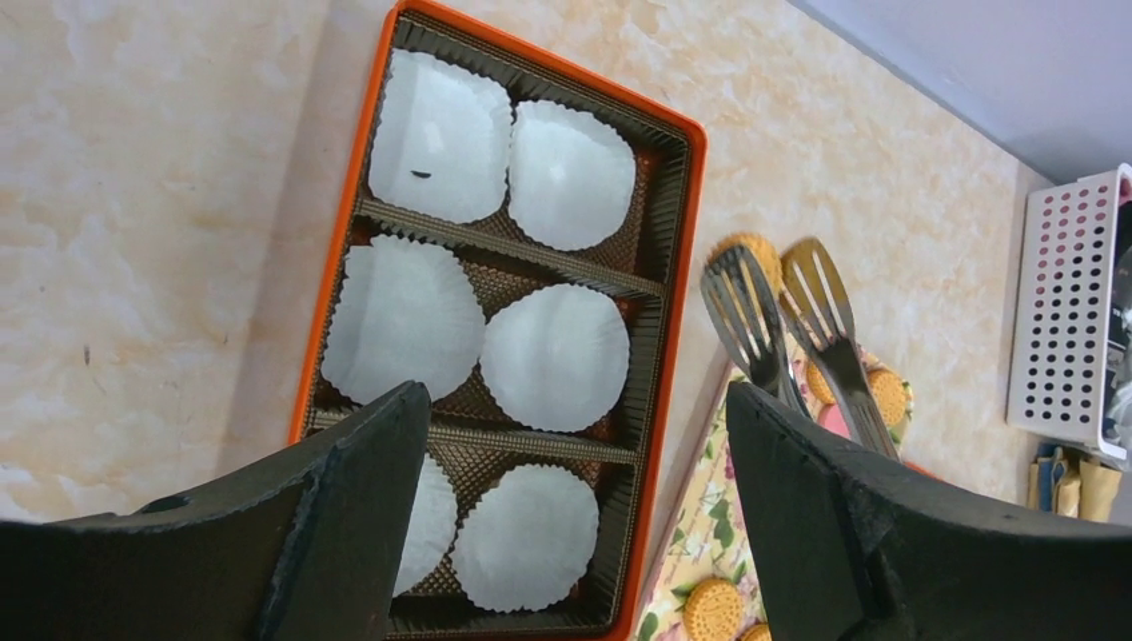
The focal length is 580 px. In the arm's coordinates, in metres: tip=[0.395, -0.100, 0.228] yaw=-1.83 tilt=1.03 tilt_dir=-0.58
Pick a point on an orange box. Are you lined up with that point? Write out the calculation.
Orange box: pixel (646, 283)
Going straight down, the gripper lands at: (404, 380)
Gap right in the image ~ 0.136 m
Gap up in the image ~ 0.060 m
Image right, in the arm's axes = (cos(yaw), sin(yaw)) = (cos(-1.83), sin(-1.83)) = (-0.256, -0.967)
Image up, in the arm's axes = (-sin(yaw), cos(yaw)) = (0.967, -0.256)
Move = gap right * image right + gap up * image up = 0.136 * (-0.256, -0.967) + 0.060 * (0.967, -0.256) = (0.023, -0.147) m
Target = tip + move = (0.395, -0.100) + (0.023, -0.147) = (0.418, -0.247) m
Distance to move = sqrt(0.023**2 + (-0.147)**2) = 0.149 m
Lined up (within 0.02 m)? 0.149 >= 0.02, so no
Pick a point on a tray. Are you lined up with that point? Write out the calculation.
Tray: pixel (654, 127)
Going straight down, the gripper lands at: (404, 380)
Gap right in the image ~ 0.139 m
Gap up in the image ~ 0.159 m
Image right, in the arm's axes = (cos(yaw), sin(yaw)) = (cos(-1.83), sin(-1.83)) = (-0.256, -0.967)
Image up, in the arm's axes = (-sin(yaw), cos(yaw)) = (0.967, -0.256)
Move = gap right * image right + gap up * image up = 0.139 * (-0.256, -0.967) + 0.159 * (0.967, -0.256) = (0.118, -0.175) m
Target = tip + move = (0.395, -0.100) + (0.118, -0.175) = (0.513, -0.275) m
Distance to move = sqrt(0.118**2 + (-0.175)**2) = 0.211 m
Lined up (within 0.02 m)? 0.211 >= 0.02, so no
